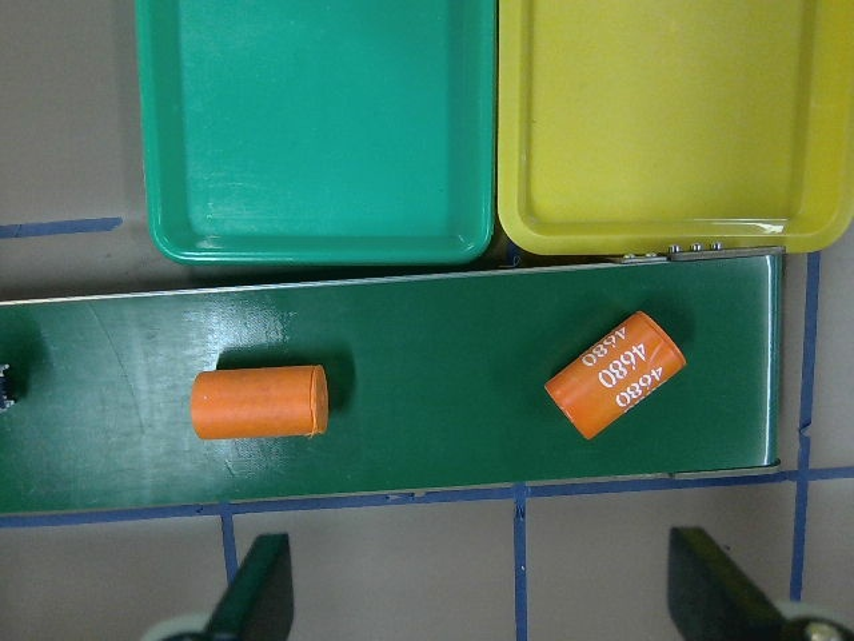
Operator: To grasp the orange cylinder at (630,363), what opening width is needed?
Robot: 4.6 cm
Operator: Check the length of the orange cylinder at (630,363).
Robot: 8.3 cm.
